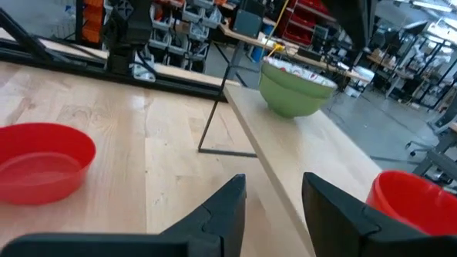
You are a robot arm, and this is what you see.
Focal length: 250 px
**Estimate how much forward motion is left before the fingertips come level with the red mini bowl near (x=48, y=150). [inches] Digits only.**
8.9

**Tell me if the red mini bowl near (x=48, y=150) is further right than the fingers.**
no

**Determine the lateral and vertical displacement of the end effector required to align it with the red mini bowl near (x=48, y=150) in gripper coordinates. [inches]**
left by 11.6, then down by 3.2

